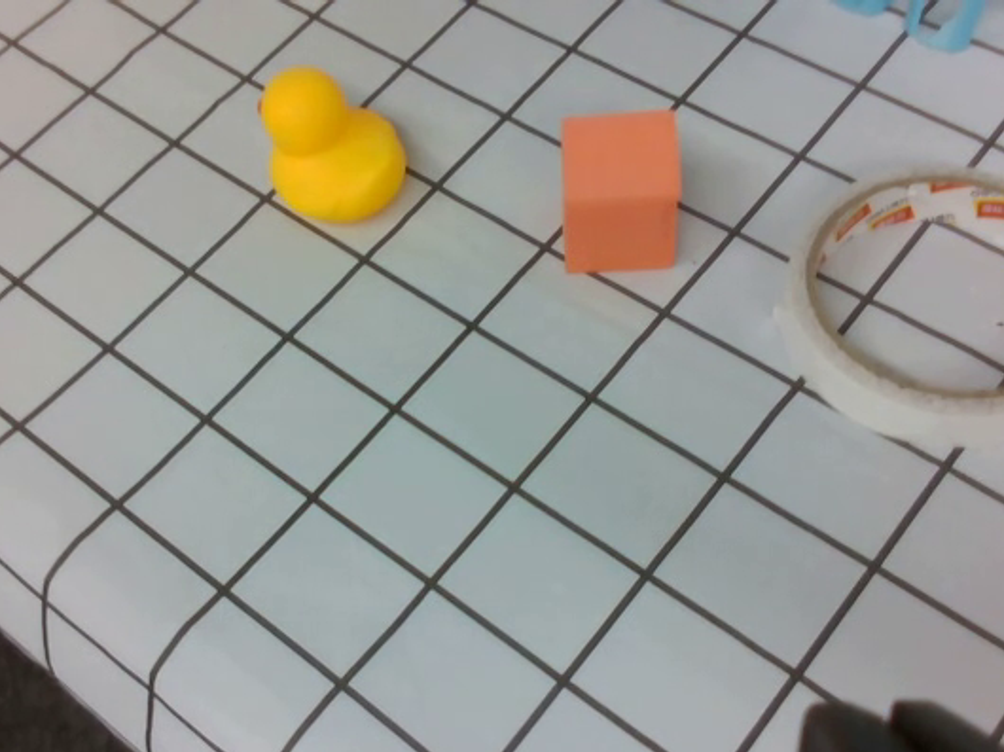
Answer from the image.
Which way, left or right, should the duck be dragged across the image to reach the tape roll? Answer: right
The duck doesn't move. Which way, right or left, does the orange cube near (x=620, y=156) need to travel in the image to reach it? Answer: left
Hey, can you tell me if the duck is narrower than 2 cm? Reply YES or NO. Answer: NO
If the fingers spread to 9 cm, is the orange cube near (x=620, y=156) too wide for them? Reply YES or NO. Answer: NO
